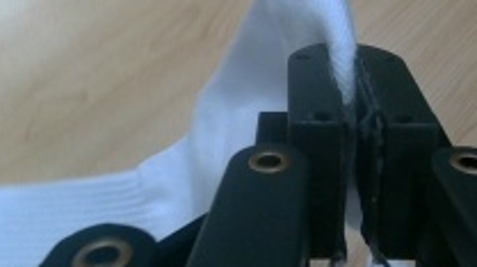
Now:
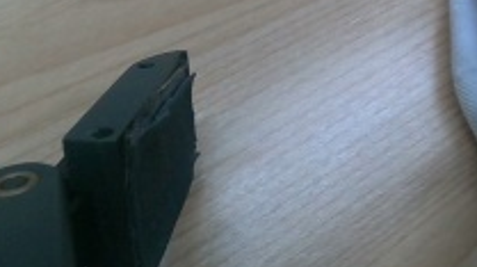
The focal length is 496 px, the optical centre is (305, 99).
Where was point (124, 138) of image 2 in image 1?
on the gripper
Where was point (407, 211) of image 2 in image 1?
out of view
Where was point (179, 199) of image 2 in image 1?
on the gripper
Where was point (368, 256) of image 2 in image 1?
out of view
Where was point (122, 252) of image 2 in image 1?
on the gripper
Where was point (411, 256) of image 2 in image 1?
out of view
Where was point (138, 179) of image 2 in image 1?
on the gripper
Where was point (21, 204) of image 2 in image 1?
on the gripper
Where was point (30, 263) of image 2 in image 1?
on the gripper
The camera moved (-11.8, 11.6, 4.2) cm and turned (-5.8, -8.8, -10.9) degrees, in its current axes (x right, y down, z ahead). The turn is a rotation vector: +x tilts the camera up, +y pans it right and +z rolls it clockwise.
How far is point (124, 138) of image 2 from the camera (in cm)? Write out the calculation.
Same point in image 1: it moves with the camera, so can't triangulate
Depth ≈ 7.0 cm
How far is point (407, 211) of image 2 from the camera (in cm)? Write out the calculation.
Same point in image 1: out of view, so can't triangulate
Depth ≈ 11.1 cm
